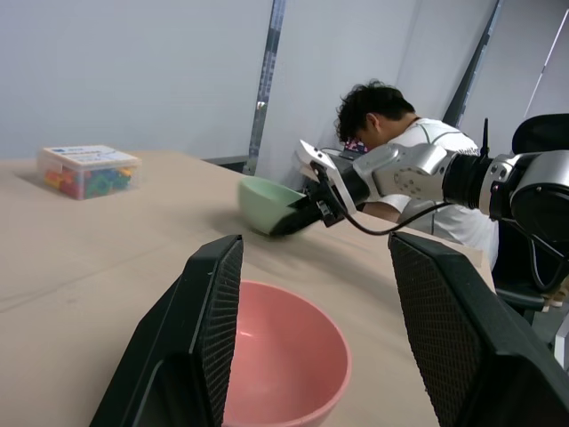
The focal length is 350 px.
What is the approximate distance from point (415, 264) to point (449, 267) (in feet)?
0.042

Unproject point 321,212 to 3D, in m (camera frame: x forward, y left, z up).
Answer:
(0.451, -0.046, 0.003)

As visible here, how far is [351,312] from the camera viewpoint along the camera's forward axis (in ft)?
1.214

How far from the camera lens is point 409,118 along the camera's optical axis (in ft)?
3.311

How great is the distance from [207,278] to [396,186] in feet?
1.291

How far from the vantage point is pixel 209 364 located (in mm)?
63

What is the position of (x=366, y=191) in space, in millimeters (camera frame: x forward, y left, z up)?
(455, -105, 29)

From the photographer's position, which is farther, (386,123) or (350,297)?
(386,123)

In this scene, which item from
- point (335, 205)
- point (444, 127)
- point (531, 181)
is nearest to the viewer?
point (531, 181)

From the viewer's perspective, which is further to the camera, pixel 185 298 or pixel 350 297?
pixel 350 297

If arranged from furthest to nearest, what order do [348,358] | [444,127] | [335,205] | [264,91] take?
1. [264,91]
2. [444,127]
3. [335,205]
4. [348,358]

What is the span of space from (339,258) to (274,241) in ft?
0.309

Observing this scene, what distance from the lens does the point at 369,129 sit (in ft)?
3.355

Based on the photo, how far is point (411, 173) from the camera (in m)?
0.408

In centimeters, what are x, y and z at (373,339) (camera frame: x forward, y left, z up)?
(32.9, -8.3, -11.7)

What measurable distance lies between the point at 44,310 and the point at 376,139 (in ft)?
3.006

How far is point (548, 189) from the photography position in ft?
0.977

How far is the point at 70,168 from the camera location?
0.524 metres

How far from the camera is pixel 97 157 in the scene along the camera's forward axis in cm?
56.1

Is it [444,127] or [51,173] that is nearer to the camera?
[51,173]

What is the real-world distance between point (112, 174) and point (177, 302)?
56.9 cm

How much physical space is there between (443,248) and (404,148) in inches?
15.02

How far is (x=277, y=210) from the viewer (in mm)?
476
